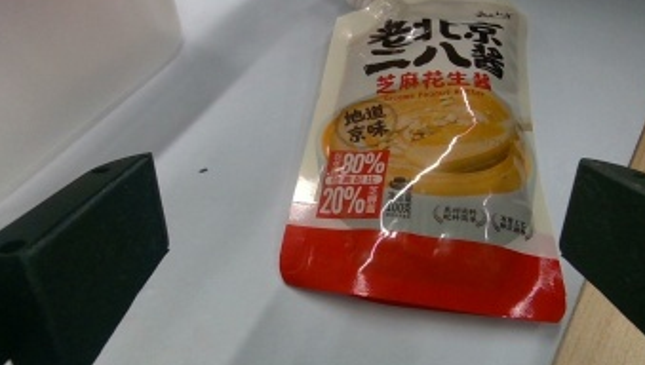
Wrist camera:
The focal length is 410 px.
Range to the surface at (x=427, y=44) (millimetres)? Roughly is fine. Use a full sentence. -> Along the camera's viewing axis, the surface at (x=427, y=44) is 175 mm out.
How much more depth does the surface at (x=61, y=141) have than the surface at (x=349, y=267) (millimetres)? Roughly is fine. Use a full sentence. -> Subtracting the depth of the surface at (x=349, y=267) from that of the surface at (x=61, y=141) gives 38 mm.
How far from the camera would you say the surface at (x=219, y=96) is (millimetres)? Roughly is fine. Use a full sentence. -> From the viewpoint of this photo, the surface at (x=219, y=96) is 192 mm away.
Check whether the distance from the camera to the sauce pouch at (x=430, y=156) is below 90 mm. (Y/N) -> N
Distance from the sauce pouch at (x=430, y=156) to the surface at (x=219, y=96) (millimetres)? Roughly is fine. Use a full sentence. -> The distance from the surface at (x=219, y=96) to the sauce pouch at (x=430, y=156) is 102 mm.
Any idea how far the surface at (x=349, y=267) is from the surface at (x=193, y=261) (millimetres)? Roughly is fine. Use a full sentence. -> The distance of the surface at (x=349, y=267) from the surface at (x=193, y=261) is about 57 mm.
Checking: how far is the surface at (x=193, y=261) from my camera right now (millimetres)? Roughly is fine. Use a full sentence. -> From where the picture was taken, the surface at (x=193, y=261) is about 150 mm away.
